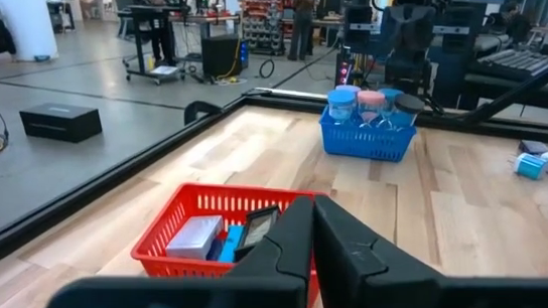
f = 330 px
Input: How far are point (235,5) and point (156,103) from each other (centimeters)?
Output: Just about 232.1 centimeters.
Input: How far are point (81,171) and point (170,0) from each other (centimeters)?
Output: Just about 250.2 centimeters.
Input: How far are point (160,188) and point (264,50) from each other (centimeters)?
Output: Just about 507.4 centimeters.
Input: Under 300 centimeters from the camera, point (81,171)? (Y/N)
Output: Y
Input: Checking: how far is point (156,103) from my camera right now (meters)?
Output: It's roughly 3.527 meters from the lens.
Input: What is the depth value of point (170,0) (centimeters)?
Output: About 379.0 centimeters from the camera.
